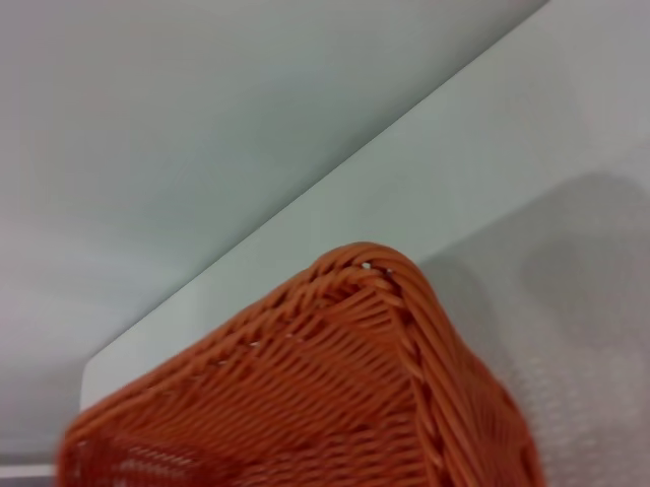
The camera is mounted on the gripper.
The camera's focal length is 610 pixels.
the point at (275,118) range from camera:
0.391 m
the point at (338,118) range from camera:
0.399 m
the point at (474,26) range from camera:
0.341 m
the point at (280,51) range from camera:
0.341 m
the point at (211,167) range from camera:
0.431 m
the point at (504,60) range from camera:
0.332 m
